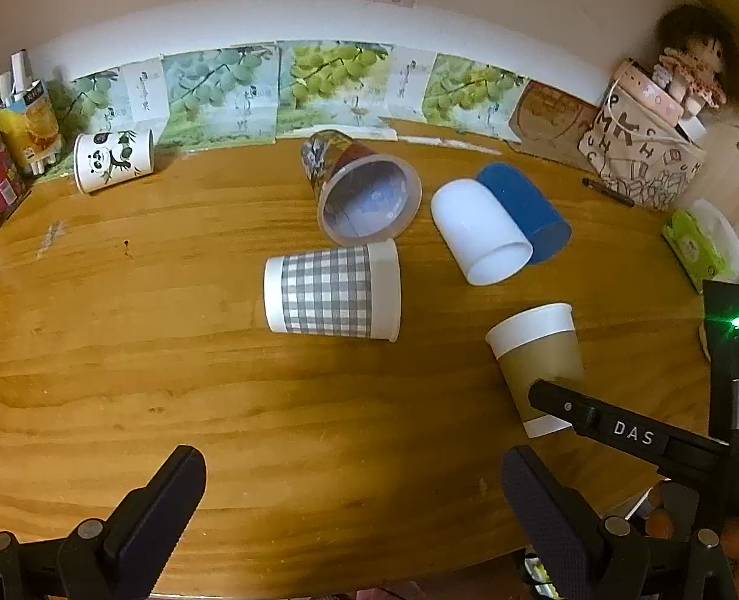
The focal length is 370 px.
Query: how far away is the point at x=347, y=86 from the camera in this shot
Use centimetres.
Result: 46.0
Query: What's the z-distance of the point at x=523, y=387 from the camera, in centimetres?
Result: 23.1
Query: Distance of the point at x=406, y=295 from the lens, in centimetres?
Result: 30.4
